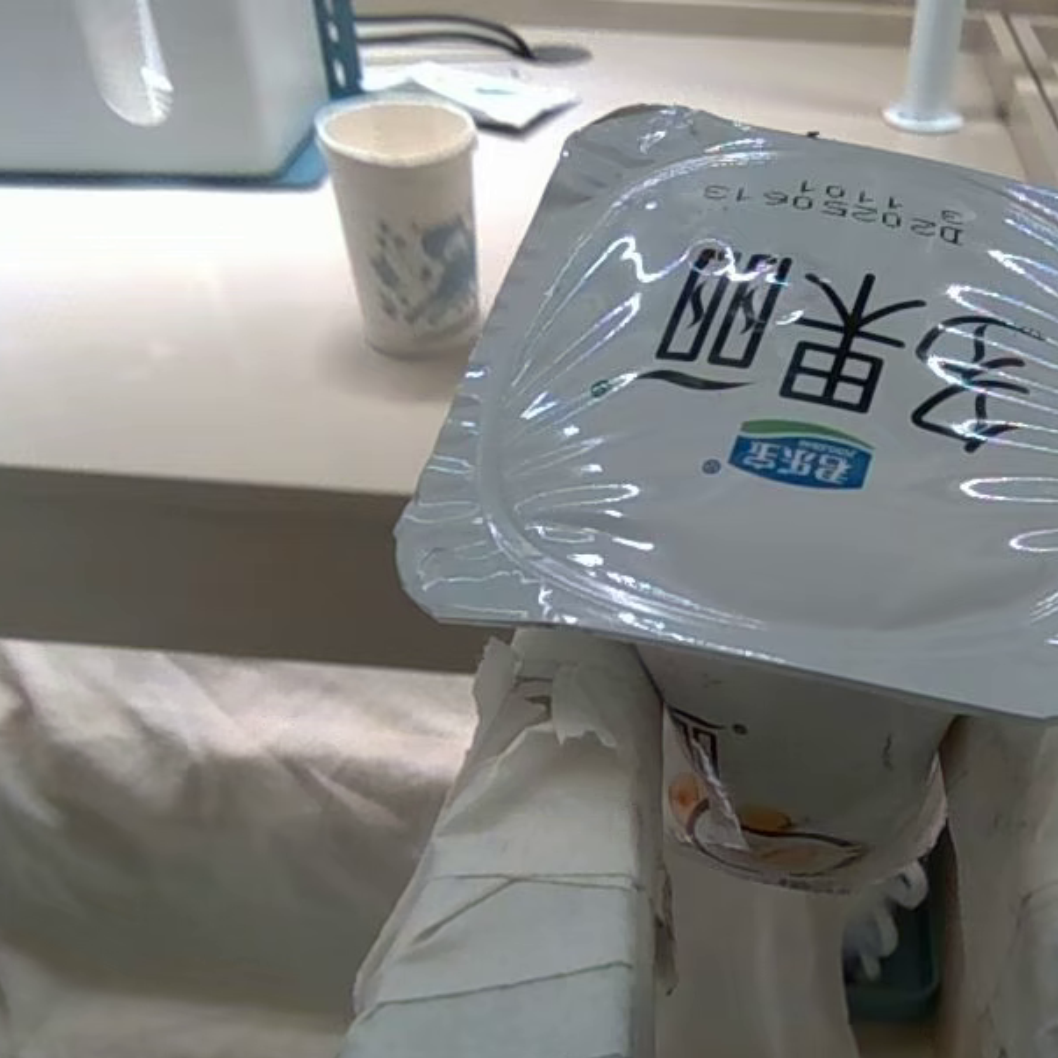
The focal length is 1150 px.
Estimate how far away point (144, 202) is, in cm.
64.6
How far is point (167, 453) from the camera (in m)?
0.45
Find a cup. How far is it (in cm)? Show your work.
Location: (392, 137)
Edges: (395, 98), (401, 355)
Size in pixels = √((401 − 395)² + (355 − 98)²) = 257 px
Real size ≈ 11.2 cm
Distance from the camera = focal length × real size / size in pixels = 1150 × 11.2 / 257 = 50.1 cm
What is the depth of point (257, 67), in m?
0.64
